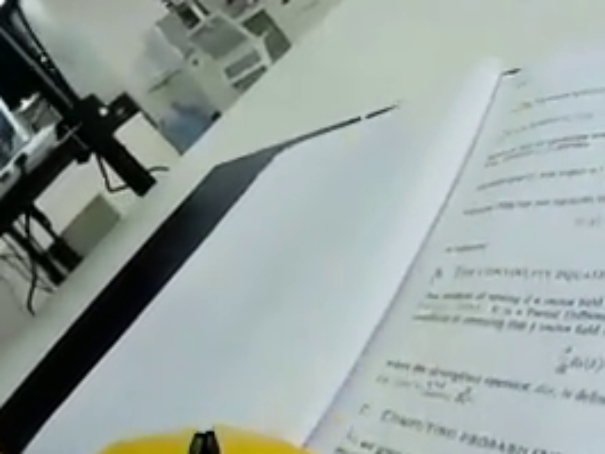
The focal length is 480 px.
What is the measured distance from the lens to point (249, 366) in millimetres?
166

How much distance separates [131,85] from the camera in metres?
3.968

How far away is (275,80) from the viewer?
1.969ft

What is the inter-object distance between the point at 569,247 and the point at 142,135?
2.001 meters

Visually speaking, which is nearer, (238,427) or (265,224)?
(238,427)

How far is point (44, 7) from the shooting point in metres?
3.711

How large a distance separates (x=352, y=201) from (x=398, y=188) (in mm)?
26

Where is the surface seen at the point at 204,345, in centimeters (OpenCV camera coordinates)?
(-4.0, 5.1, 19.8)

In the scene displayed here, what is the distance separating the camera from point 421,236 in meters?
0.161

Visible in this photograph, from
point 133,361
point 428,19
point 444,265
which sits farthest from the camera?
point 428,19

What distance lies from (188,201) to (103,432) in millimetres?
249

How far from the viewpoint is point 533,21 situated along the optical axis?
0.812ft

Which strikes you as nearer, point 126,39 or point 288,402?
point 288,402

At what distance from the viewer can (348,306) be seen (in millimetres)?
157

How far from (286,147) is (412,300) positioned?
0.234m

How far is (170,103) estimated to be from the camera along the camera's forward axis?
13.416 feet

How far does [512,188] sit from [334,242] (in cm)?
7.8

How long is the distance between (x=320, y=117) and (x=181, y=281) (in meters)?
0.166

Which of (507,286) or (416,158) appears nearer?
(507,286)

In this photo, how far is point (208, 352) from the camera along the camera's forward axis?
18.9 centimetres

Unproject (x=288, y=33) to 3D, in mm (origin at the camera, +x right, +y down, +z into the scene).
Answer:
(-46, -1164, 2757)

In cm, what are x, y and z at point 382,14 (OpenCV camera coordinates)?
(10.0, -23.8, 51.1)

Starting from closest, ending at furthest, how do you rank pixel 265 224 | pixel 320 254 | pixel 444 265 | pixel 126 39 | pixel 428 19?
pixel 444 265 < pixel 320 254 < pixel 265 224 < pixel 428 19 < pixel 126 39
